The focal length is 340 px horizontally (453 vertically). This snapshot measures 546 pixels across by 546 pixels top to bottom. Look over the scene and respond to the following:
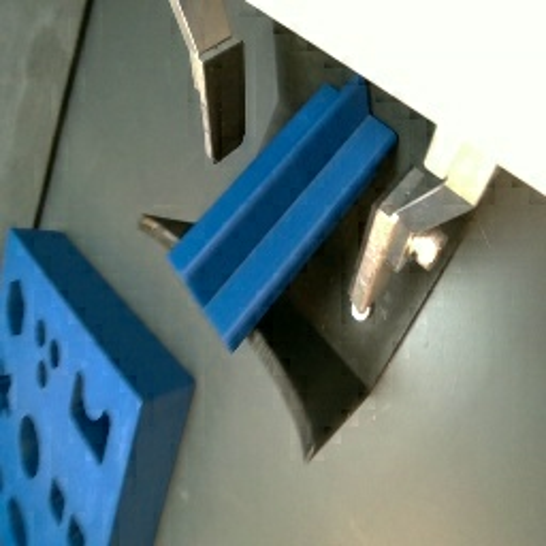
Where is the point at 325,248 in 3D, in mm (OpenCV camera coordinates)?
(33, -11, 189)

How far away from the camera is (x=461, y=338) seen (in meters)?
0.159

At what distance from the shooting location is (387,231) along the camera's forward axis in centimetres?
10.5

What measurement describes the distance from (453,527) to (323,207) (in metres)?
0.134

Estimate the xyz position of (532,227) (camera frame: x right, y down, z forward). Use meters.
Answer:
(0.116, -0.016, 0.144)

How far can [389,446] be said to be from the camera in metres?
0.177

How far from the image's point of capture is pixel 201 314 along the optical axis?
25.2 centimetres

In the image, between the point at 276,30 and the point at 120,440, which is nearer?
the point at 276,30

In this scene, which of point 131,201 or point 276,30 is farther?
point 131,201

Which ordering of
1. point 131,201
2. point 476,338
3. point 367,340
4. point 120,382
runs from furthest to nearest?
point 131,201
point 120,382
point 367,340
point 476,338

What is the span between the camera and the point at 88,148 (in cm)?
33.5

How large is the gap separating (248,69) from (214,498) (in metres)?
0.231

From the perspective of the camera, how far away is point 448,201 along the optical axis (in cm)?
9.2

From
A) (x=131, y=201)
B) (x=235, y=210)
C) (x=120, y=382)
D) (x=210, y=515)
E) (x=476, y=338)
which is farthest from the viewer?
(x=131, y=201)

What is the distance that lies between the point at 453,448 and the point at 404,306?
0.186 ft

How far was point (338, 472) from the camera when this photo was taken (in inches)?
7.60

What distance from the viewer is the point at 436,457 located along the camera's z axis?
16.5cm

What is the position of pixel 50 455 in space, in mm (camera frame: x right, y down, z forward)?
(-182, 114, 278)

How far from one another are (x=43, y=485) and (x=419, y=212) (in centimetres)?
33.7

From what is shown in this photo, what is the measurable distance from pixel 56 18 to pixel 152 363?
278mm

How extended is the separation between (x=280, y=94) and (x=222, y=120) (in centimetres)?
6.3

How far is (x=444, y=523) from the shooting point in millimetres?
163

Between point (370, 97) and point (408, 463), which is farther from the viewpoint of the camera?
point (408, 463)
